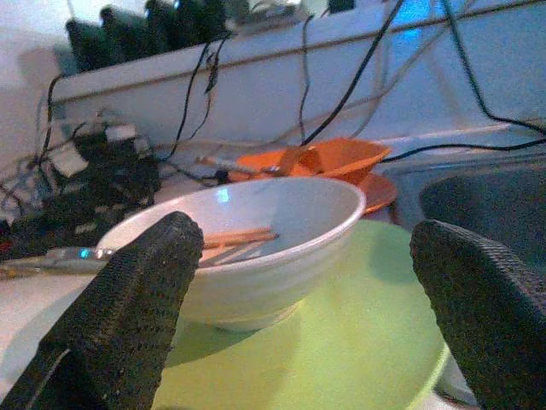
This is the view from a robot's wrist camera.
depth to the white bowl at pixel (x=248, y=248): 0.249 meters.
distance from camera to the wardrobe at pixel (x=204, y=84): No wardrobe visible.
